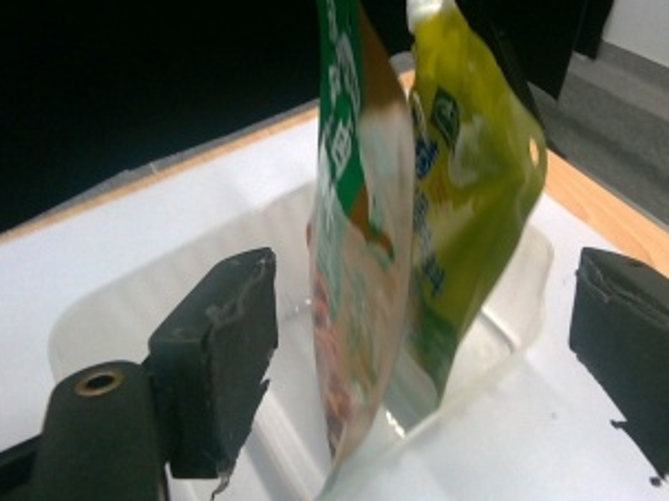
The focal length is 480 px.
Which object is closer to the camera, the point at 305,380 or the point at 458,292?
the point at 458,292

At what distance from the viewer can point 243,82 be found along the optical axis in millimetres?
1146

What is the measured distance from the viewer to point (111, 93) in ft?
3.30

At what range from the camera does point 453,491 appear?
9.99 inches

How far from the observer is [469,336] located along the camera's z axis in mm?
313

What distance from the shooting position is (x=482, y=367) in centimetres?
29.8

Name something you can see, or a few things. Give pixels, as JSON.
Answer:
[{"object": "tub", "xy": [489, 321]}, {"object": "green bag", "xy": [358, 210]}]

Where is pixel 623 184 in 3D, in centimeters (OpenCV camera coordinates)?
(79.5, -18.2, 124.1)

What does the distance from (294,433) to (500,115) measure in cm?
22.6

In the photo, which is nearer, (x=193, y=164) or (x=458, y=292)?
(x=458, y=292)

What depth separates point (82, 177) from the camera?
110.2cm

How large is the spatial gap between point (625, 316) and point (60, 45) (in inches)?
41.47

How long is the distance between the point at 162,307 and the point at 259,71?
978 millimetres

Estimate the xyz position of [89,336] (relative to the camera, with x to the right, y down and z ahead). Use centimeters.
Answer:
(-12.7, 4.5, 26.3)

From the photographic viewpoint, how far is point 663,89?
1.46 metres

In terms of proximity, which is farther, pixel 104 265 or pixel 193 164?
pixel 193 164

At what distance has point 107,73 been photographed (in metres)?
0.98

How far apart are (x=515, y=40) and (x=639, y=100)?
0.51m
